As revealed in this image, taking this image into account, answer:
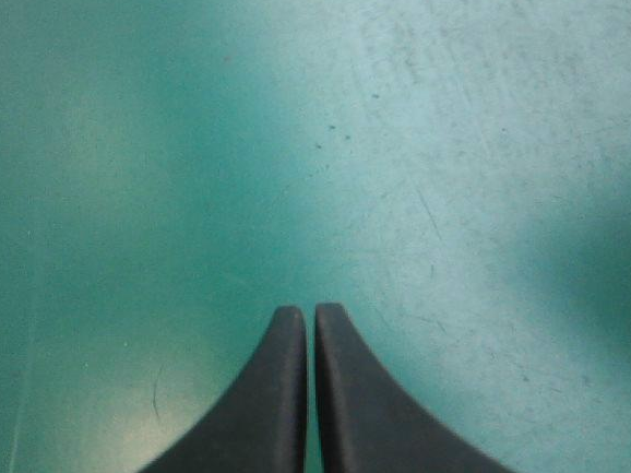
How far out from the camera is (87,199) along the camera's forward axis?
313 millimetres

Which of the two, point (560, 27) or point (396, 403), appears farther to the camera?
point (560, 27)

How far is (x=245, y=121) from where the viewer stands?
31.0 centimetres

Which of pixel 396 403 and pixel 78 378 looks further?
pixel 78 378

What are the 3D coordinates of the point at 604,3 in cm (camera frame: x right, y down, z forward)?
(15.7, -12.7, 29.4)

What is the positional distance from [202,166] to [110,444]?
0.15m

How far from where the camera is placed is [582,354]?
0.26 m

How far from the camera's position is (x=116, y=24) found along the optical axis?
33.9cm

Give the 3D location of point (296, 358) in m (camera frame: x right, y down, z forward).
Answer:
(-0.003, 0.021, 0.094)

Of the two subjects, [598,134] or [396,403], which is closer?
[396,403]

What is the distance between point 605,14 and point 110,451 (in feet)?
1.14

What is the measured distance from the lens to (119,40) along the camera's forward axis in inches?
13.23

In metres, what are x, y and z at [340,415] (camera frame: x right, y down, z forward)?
(0.003, 0.025, 0.077)

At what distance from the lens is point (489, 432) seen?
25.7 centimetres

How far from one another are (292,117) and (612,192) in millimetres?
170

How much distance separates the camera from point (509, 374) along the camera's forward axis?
261 millimetres

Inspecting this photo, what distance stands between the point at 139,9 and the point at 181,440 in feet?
1.09

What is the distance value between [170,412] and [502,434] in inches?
6.28

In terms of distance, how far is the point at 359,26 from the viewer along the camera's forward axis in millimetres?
314

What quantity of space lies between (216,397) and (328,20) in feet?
0.73

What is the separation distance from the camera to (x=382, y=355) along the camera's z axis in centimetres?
27.1
